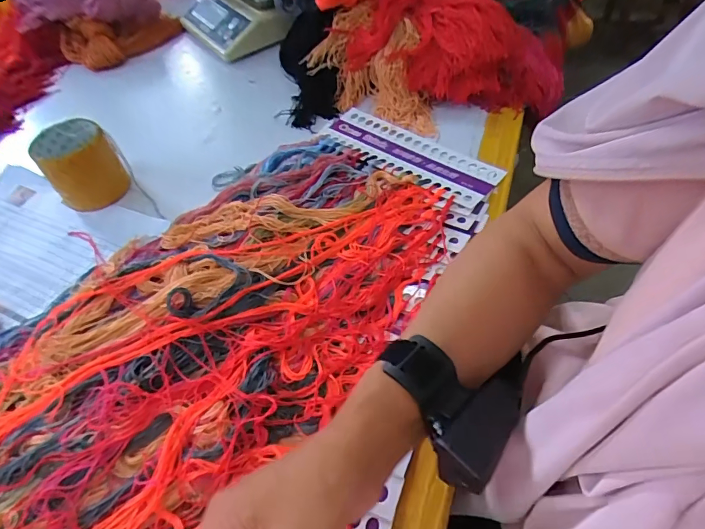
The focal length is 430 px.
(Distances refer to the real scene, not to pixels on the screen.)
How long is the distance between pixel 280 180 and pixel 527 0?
1.603 ft

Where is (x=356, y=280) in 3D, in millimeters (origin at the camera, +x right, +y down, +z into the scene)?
(3, 16, 426)

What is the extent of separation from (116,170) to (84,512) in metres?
0.40

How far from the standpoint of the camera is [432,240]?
45.7cm

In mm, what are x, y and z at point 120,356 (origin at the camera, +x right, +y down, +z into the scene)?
(-202, 80, 376)

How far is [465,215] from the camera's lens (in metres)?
0.47

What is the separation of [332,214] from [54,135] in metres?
0.39

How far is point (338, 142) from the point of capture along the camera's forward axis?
57.7 centimetres

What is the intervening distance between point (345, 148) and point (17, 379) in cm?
42.5

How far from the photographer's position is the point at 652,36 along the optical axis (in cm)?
203.5

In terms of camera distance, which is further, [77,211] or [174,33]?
[174,33]

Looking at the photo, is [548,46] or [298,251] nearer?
[298,251]

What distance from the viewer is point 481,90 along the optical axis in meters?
0.58

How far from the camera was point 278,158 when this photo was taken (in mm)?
568

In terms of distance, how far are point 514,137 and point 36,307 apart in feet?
1.94

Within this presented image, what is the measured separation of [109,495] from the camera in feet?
1.04

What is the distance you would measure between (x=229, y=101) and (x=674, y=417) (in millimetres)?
684

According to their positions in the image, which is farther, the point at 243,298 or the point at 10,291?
the point at 10,291

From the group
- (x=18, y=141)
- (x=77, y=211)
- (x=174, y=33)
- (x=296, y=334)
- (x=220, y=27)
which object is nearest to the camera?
(x=296, y=334)

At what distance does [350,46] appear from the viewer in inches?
25.06

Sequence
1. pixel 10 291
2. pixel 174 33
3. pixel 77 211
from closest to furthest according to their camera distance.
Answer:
pixel 10 291
pixel 77 211
pixel 174 33

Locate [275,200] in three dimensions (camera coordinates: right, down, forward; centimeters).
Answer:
(-8.6, -7.1, 48.0)

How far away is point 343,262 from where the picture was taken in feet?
1.45
